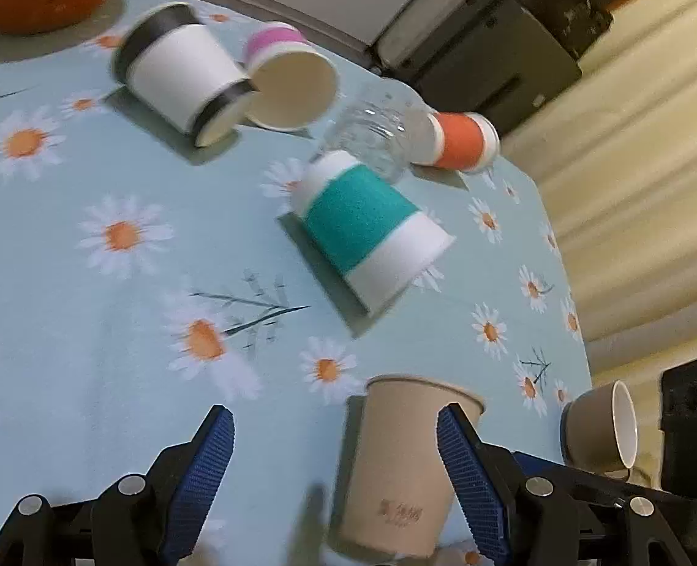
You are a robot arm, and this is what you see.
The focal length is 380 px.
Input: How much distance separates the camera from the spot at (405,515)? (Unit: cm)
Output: approx. 14.9 centimeters
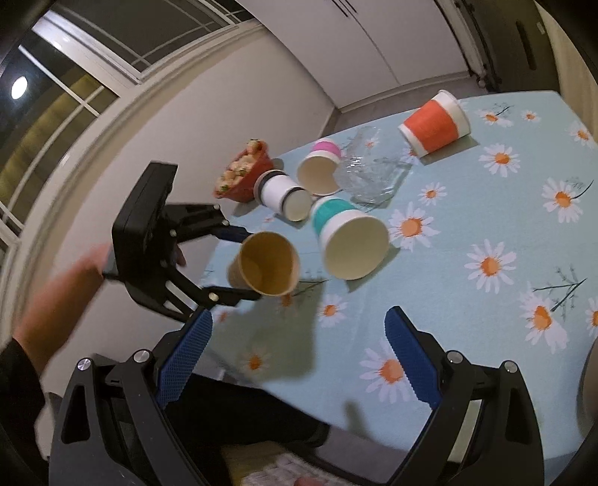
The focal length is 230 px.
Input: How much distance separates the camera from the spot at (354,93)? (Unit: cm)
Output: approx. 128.9 centimeters
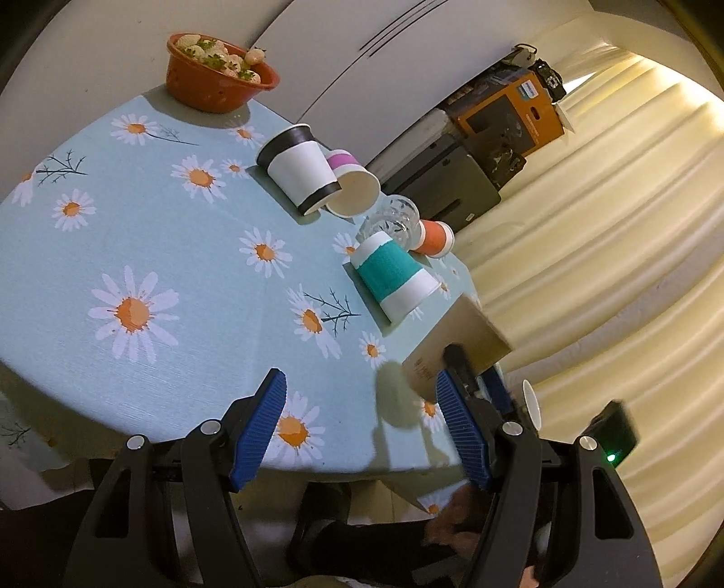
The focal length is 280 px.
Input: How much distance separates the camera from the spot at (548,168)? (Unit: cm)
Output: approx. 109.7 centimeters
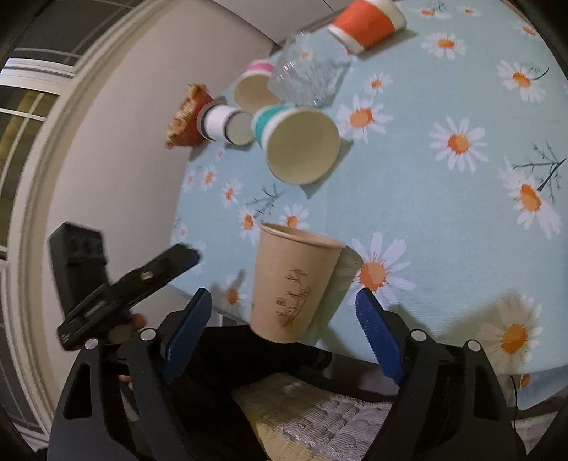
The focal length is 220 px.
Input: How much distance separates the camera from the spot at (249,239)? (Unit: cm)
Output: approx. 27.6 centimeters
